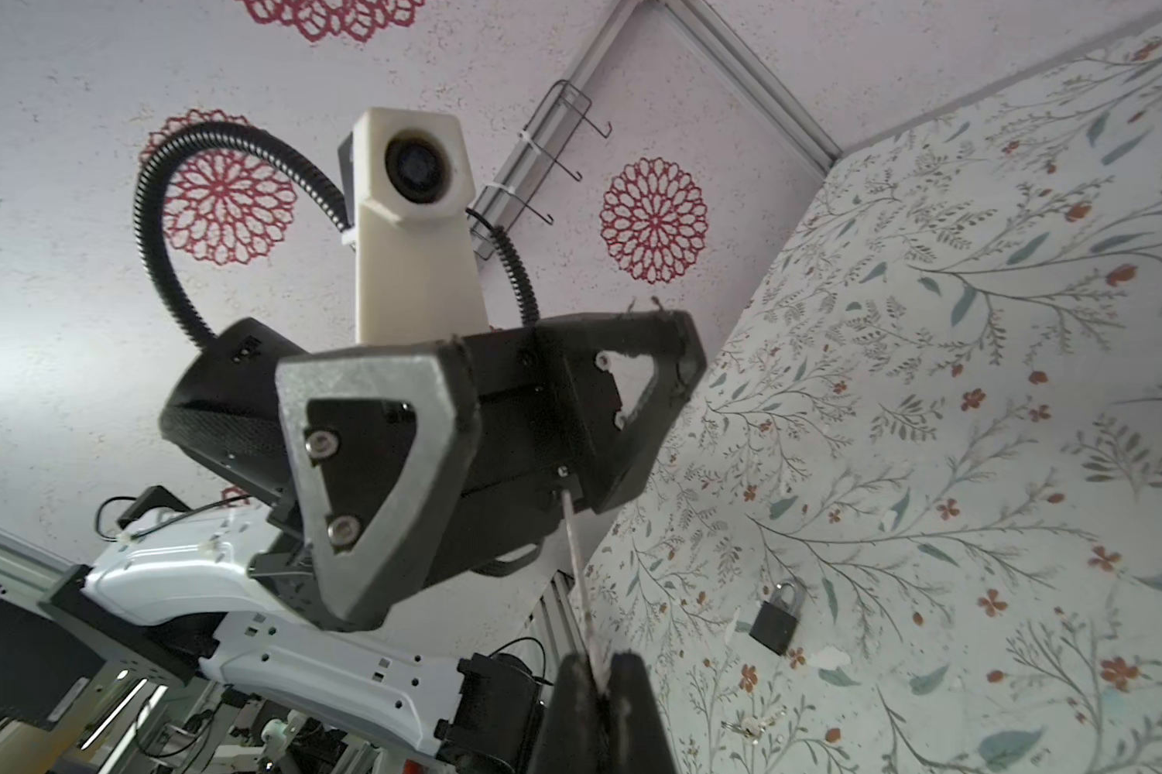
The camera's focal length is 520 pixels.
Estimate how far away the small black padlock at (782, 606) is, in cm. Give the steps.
Physical span ≈ 5.0 cm
Edge pixels: (765, 646), (793, 583)
Span in pixels = √((793 - 765)² + (646 - 583)²) = 69 px
Distance = focal length × physical span / span in pixels = 520 × 5.0 / 69 = 37.7 cm
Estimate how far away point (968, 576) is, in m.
0.303
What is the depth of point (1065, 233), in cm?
37.2
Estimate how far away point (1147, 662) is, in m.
0.224
